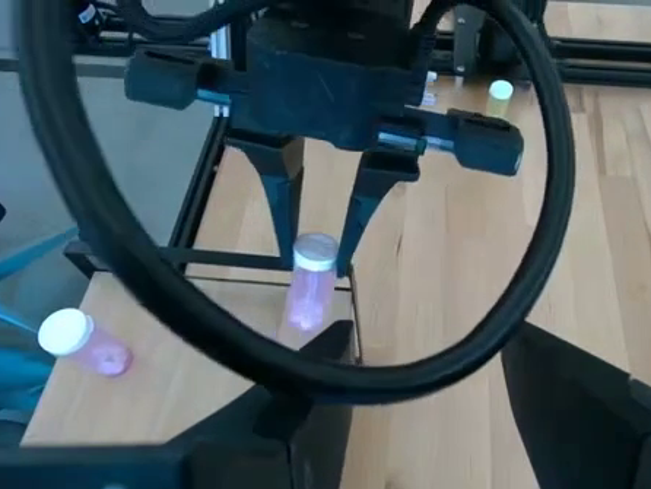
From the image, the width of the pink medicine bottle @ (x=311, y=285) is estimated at 2.4 centimeters.
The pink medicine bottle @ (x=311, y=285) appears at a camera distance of 27.3 centimeters.
